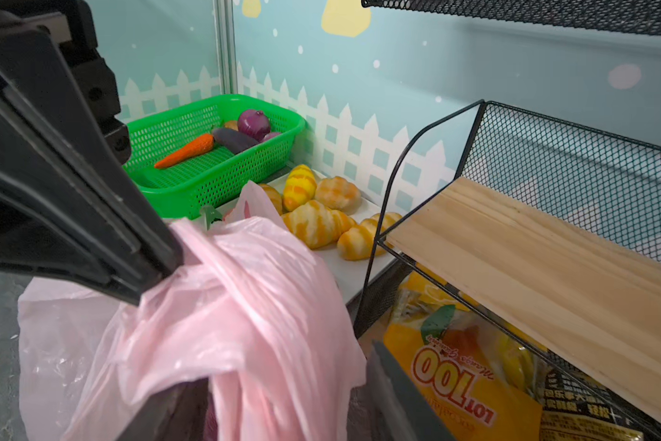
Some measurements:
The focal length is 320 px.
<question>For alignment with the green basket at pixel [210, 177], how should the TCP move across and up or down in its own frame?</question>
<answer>Left by 12 centimetres, down by 13 centimetres.</answer>
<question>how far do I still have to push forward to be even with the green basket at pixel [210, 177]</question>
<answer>Roughly 40 centimetres.</answer>
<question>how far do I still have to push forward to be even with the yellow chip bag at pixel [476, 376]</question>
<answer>Roughly 11 centimetres.</answer>
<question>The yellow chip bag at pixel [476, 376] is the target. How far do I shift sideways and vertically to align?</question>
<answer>Right by 16 centimetres, down by 17 centimetres.</answer>
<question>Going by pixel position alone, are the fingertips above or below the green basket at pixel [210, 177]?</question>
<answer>Below.</answer>
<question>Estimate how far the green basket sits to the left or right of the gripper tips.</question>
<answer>Left by 12 centimetres.</answer>
